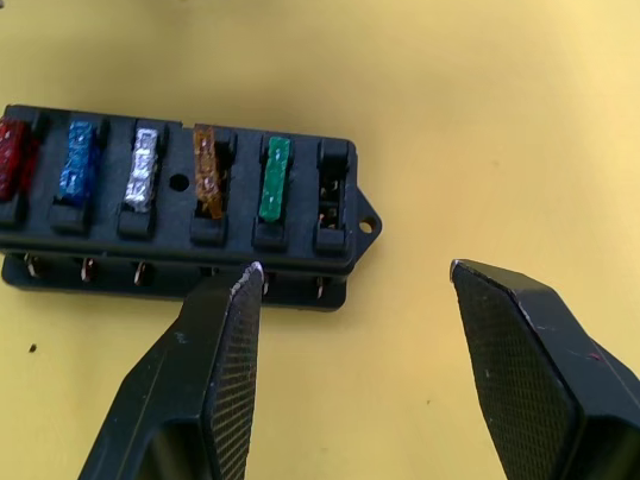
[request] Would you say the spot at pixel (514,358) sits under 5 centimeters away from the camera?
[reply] No
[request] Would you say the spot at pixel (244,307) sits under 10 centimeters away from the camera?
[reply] Yes
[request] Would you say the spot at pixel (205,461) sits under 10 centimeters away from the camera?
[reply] Yes
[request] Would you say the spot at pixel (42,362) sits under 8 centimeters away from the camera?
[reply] No
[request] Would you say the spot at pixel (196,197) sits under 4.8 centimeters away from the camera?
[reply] No
